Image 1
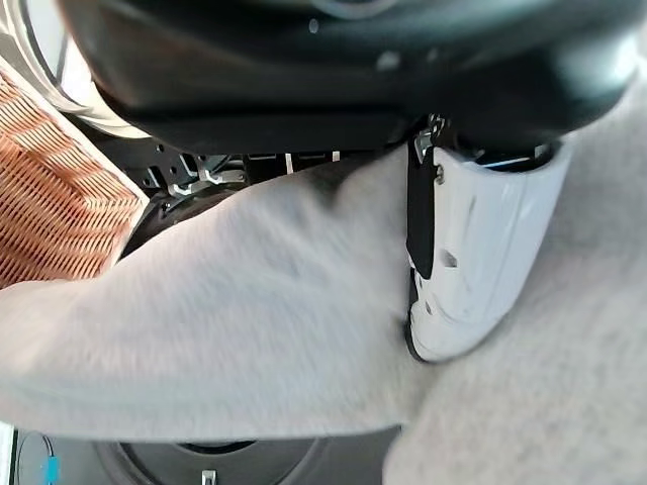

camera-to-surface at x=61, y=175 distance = 40.2 centimeters
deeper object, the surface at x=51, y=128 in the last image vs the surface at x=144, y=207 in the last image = the surface at x=144, y=207 in the last image
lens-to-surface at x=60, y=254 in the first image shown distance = 40.2 centimeters
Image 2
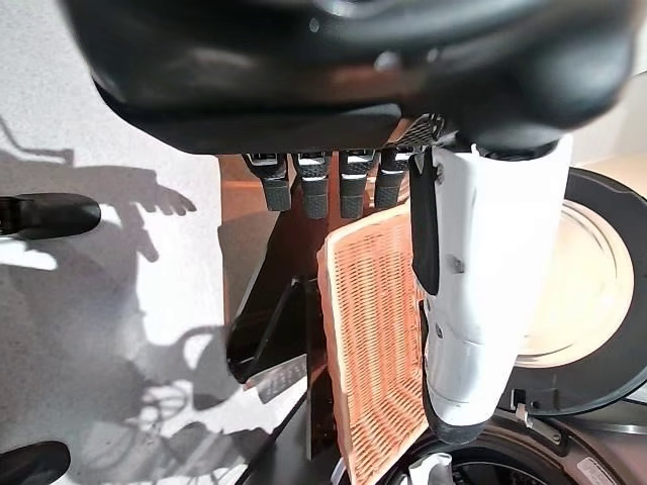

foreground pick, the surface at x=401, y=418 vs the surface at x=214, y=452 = the surface at x=401, y=418
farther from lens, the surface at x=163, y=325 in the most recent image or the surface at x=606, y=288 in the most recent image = the surface at x=163, y=325 in the most recent image
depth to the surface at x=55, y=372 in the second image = 49.6 centimeters
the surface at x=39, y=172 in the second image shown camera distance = 48.5 centimeters
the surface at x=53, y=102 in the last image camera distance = 49.3 centimeters
